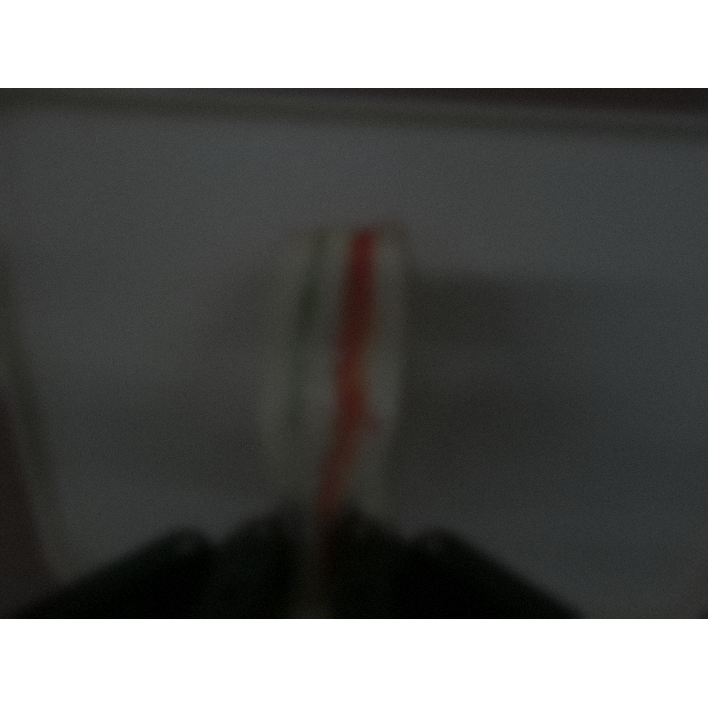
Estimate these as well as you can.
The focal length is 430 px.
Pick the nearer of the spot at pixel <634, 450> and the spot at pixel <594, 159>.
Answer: the spot at pixel <594, 159>
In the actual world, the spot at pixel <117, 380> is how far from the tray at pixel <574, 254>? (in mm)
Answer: 227 millimeters
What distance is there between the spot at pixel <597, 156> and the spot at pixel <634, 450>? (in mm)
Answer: 144 millimeters
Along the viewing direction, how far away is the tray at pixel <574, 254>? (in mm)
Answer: 188 millimeters
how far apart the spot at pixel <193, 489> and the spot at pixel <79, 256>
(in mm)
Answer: 132 millimeters
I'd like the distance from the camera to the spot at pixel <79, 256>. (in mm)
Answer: 198 millimeters
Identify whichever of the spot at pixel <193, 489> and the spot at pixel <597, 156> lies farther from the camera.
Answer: the spot at pixel <193, 489>
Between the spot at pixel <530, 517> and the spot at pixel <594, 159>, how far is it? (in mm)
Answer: 180 millimeters
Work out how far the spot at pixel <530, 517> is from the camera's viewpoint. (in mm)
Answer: 235 millimeters
